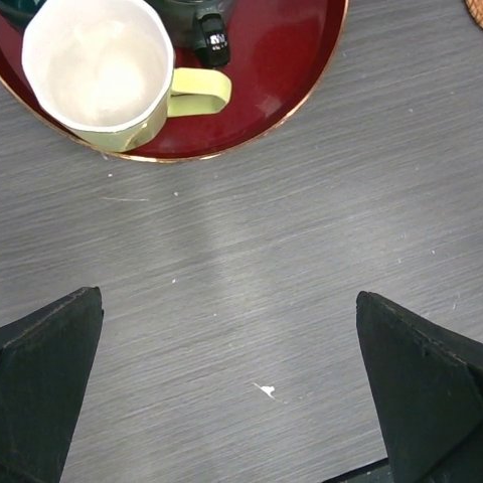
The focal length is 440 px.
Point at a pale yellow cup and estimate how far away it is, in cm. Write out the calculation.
Pixel: (109, 88)
Opposite edges: (67, 128), (162, 24)
Size in the image = √((162 − 67)² + (128 − 24)²) = 141 px
Physical size ≈ 8.0 cm
Distance from the camera = focal length × physical size ÷ size in the image = 440 × 8.0 ÷ 141 = 25.0 cm
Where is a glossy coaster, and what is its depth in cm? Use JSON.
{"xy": [284, 30], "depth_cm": 36.9}
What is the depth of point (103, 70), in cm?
27.6
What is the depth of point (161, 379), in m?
0.371
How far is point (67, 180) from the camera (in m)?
0.353
